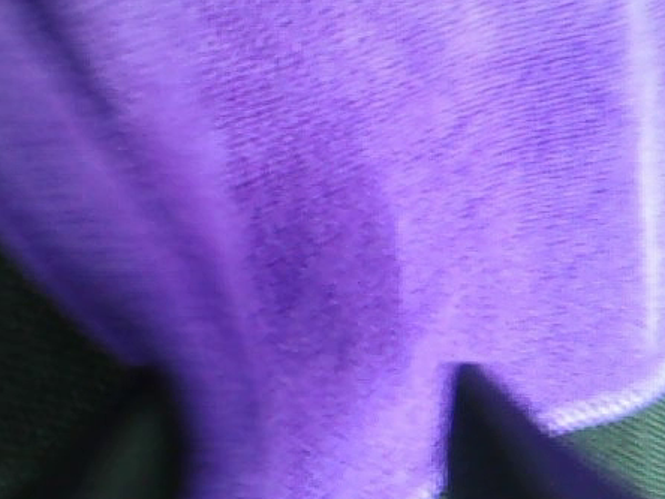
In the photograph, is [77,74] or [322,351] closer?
[77,74]

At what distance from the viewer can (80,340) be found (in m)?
0.107

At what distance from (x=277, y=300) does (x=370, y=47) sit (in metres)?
0.045

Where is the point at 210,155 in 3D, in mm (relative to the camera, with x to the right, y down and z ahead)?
(-18, -14, 108)

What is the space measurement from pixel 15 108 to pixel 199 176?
27 millimetres

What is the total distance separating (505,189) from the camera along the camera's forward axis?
0.147m

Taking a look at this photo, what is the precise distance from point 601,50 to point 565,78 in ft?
0.035

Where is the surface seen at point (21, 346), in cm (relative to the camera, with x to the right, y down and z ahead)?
(-4.4, 1.4, 10.5)

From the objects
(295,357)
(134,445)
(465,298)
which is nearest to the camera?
(134,445)

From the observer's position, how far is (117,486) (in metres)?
0.085

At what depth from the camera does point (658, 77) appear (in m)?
0.161

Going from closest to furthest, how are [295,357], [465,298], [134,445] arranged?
1. [134,445]
2. [295,357]
3. [465,298]

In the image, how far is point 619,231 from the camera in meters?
0.166

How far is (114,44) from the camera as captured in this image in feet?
0.315

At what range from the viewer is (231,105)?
0.357 feet

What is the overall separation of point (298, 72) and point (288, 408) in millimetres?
56

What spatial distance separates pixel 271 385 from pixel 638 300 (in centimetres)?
9.4

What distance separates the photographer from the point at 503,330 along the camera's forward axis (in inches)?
6.12

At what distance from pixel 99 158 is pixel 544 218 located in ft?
0.308

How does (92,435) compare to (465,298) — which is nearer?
(92,435)

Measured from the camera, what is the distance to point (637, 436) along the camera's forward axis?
0.194 meters

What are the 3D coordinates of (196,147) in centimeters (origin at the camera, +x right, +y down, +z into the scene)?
(-2.0, -1.5, 10.6)

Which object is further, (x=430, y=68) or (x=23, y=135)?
(x=430, y=68)
